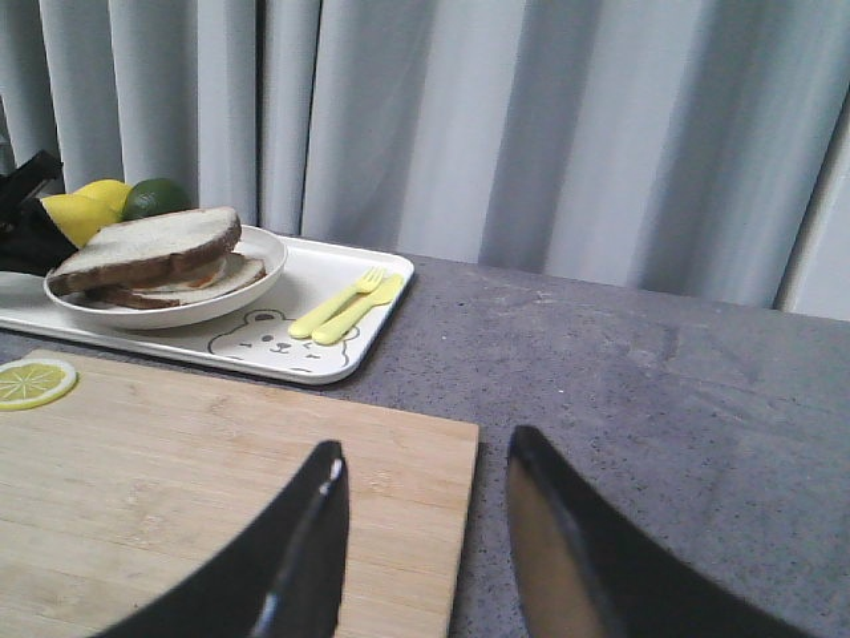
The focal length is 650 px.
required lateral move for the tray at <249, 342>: Left
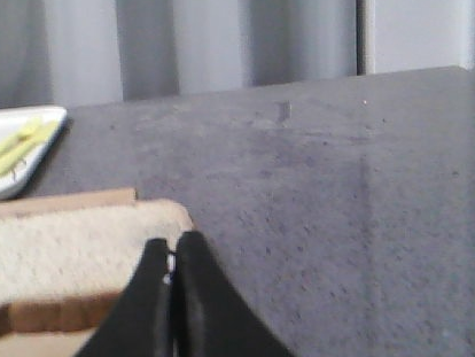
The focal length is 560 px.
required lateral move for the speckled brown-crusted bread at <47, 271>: Left
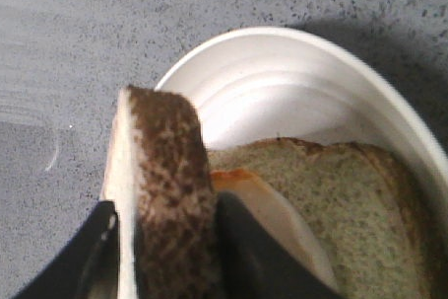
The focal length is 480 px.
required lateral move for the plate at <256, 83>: Right
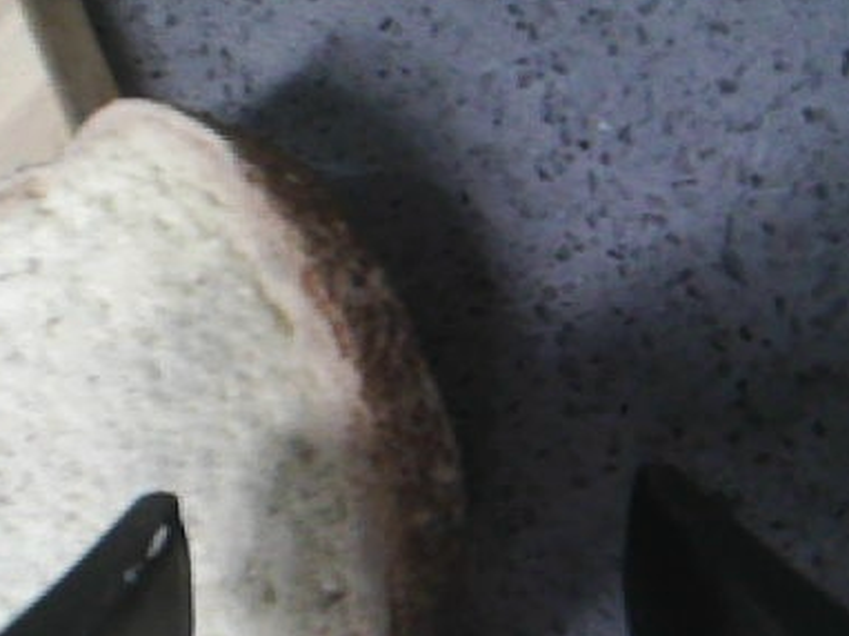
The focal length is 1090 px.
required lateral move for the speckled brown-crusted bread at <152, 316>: Left
